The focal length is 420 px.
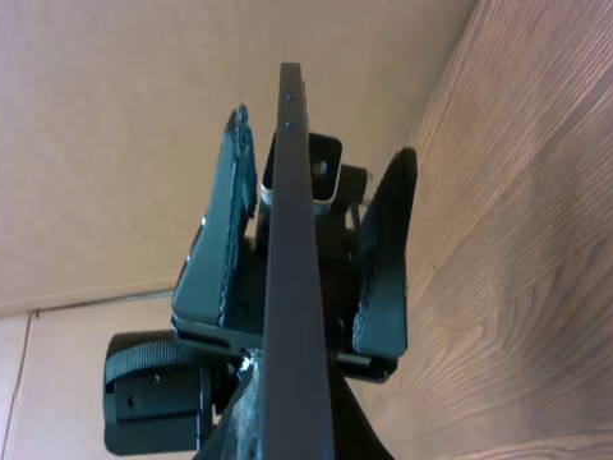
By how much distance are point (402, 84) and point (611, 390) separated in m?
0.359

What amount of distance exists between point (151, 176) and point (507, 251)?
413mm

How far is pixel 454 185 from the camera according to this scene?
482 mm

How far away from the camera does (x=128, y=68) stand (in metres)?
0.378

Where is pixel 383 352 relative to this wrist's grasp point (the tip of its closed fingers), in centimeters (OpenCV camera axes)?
(3.1, 1.5, 7.2)

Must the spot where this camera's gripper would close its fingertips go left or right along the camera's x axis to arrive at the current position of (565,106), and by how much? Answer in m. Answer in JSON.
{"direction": "right", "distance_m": 0.208}

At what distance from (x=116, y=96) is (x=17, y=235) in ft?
0.899

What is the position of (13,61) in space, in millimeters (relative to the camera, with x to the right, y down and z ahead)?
(-247, -142, 346)

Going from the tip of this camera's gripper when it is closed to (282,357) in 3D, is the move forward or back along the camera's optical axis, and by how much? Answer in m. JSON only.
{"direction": "back", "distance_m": 0.024}

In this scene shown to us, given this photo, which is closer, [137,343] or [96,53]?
[137,343]

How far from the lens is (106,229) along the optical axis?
574 millimetres

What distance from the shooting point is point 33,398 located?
0.754 m

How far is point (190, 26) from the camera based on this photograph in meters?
0.359

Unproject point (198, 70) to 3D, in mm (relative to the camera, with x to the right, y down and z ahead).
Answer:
(-104, -154, 399)

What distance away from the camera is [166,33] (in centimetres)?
36.0

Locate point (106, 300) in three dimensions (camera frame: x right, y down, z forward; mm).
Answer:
(-378, 134, 783)

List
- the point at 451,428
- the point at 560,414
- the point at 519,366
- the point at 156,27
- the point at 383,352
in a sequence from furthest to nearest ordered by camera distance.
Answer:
1. the point at 451,428
2. the point at 519,366
3. the point at 560,414
4. the point at 156,27
5. the point at 383,352

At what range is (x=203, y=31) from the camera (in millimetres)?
366

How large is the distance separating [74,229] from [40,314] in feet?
1.059

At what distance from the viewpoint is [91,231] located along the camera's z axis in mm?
571

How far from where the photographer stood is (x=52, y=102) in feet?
1.271

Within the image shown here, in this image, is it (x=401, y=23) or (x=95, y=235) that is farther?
(x=95, y=235)

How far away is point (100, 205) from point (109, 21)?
10.19 inches

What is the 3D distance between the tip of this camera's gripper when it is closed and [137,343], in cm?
16.7

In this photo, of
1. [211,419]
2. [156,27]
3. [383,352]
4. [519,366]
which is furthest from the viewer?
[519,366]

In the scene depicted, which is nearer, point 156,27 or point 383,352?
point 383,352

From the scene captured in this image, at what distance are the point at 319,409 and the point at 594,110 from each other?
0.345m
